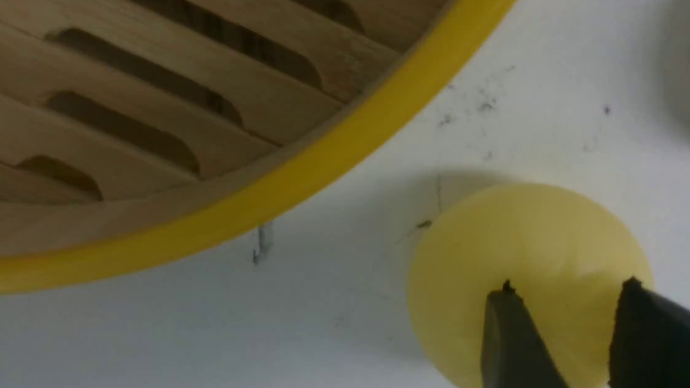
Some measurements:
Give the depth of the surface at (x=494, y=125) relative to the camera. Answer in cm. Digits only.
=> 14.3
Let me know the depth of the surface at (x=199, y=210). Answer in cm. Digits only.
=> 8.4
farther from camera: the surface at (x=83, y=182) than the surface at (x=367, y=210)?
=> No
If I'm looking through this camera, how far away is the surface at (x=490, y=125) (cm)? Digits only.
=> 14.3
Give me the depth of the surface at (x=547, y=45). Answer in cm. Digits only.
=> 13.8
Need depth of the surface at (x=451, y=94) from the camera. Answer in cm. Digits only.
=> 14.2
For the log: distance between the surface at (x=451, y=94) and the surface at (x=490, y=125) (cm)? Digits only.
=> 1.3
